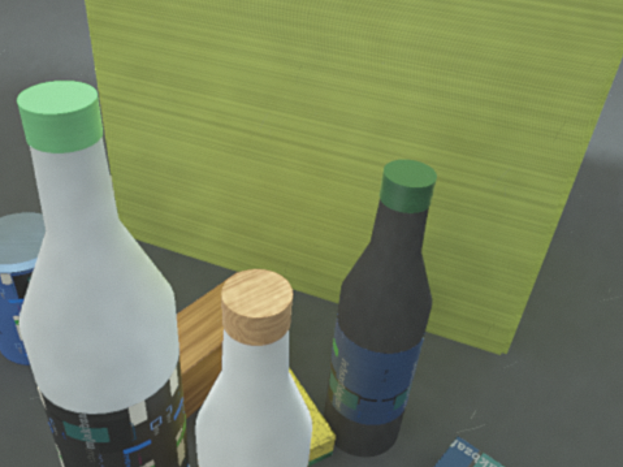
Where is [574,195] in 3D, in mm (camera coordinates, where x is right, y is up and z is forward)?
(327, 47, 782)

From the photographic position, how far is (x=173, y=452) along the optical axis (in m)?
0.36

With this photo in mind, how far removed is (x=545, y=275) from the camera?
652mm

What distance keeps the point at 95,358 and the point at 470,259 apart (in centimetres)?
32.9

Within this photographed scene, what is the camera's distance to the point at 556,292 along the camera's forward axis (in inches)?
24.87

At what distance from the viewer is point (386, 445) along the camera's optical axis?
1.518 ft

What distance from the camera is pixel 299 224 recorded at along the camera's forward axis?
1.830ft

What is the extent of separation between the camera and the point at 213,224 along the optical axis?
0.60 meters

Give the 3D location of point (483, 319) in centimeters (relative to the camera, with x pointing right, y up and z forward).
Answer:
(14.9, -7.5, 54.2)

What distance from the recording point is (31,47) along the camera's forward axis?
1051mm

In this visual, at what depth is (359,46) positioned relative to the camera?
0.45m

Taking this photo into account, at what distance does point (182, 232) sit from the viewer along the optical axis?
61.9cm

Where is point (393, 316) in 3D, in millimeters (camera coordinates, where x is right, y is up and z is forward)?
(50, -51, 378)
